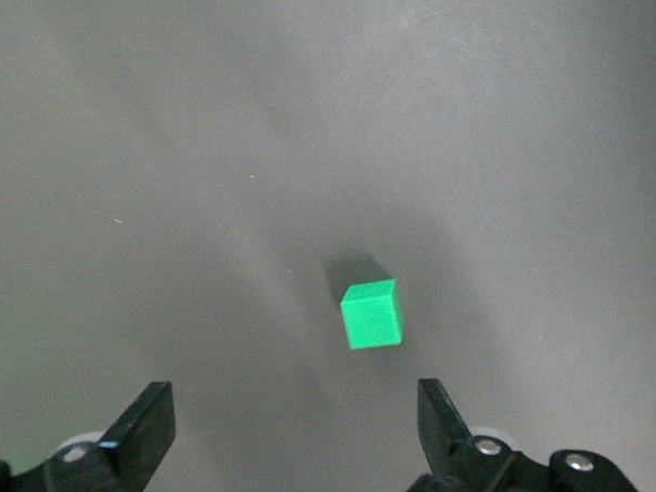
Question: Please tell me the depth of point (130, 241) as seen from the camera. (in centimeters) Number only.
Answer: 34.7

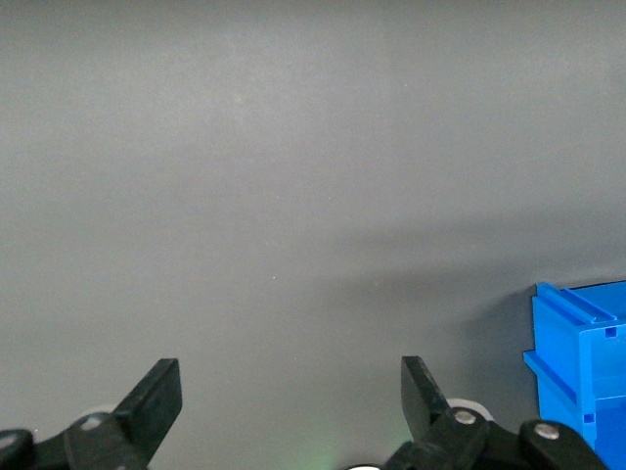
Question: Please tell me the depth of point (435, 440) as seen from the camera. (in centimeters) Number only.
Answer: 9.5

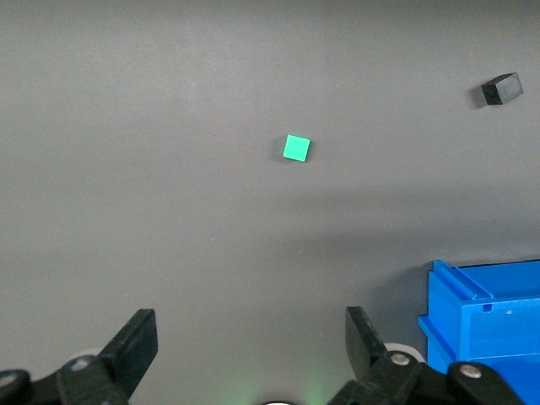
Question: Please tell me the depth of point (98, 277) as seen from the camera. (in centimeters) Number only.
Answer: 61.3

